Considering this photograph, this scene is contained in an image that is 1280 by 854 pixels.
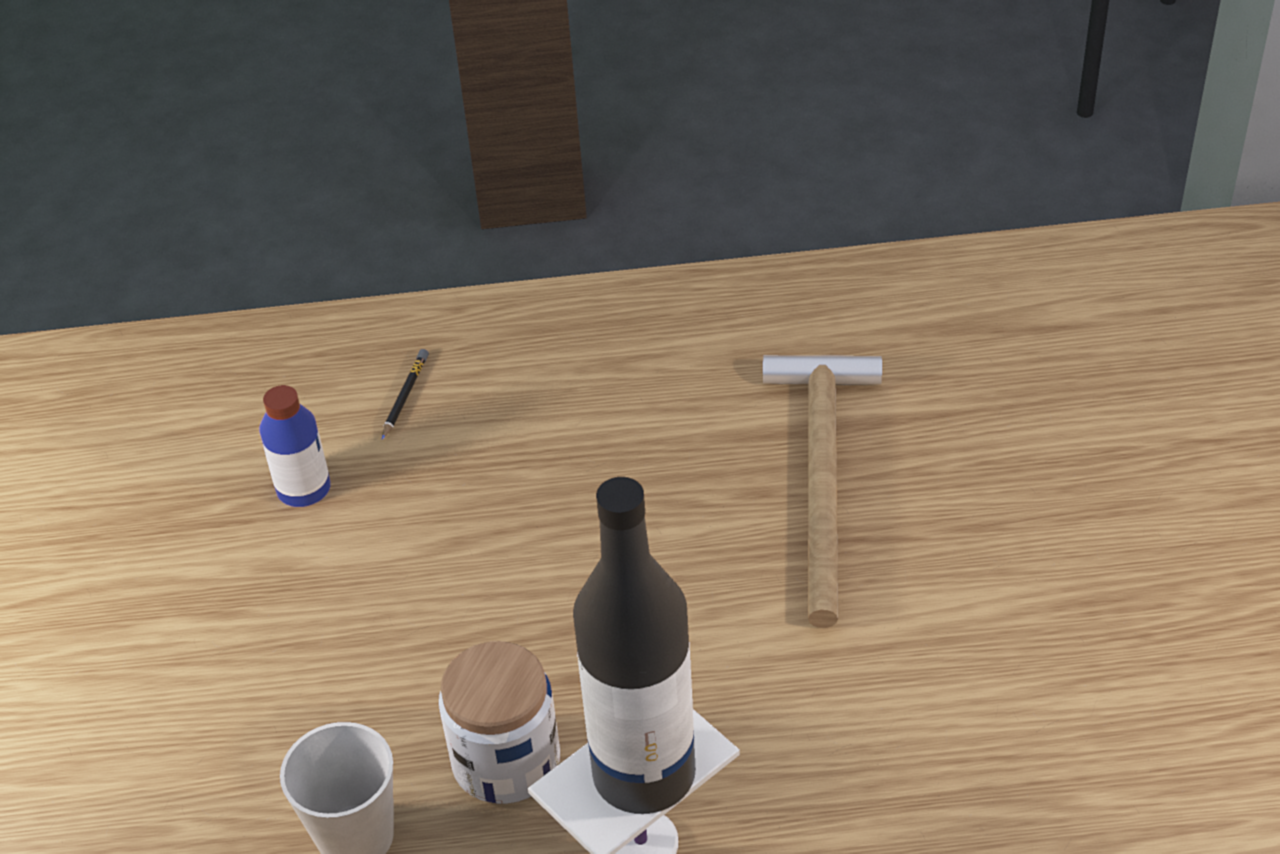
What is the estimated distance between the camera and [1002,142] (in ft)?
10.90

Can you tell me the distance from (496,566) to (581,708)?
0.17 meters

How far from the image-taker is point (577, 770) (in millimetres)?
1438

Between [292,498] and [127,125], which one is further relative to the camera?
[127,125]

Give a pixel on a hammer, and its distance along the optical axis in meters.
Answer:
[822,462], 1.743 meters

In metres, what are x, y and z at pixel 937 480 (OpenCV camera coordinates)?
(0.266, 0.048, 1.755)

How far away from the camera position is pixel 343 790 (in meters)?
1.53

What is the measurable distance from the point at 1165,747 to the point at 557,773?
0.49 meters

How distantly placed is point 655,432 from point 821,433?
15.6cm

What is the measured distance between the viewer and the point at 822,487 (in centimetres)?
172.2

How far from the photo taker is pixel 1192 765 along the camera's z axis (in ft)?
5.04

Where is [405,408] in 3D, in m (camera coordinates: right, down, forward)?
(-0.221, -0.017, 1.852)

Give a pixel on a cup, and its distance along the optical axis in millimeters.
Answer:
(342, 784), 1527 millimeters

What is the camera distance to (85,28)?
369.7 centimetres

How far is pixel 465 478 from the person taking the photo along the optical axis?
1.79 metres

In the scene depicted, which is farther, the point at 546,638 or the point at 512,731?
the point at 546,638

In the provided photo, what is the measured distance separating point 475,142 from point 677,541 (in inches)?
59.54

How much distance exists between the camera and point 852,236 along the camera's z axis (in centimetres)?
317.4

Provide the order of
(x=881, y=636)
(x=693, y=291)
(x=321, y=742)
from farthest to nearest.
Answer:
(x=693, y=291) → (x=881, y=636) → (x=321, y=742)
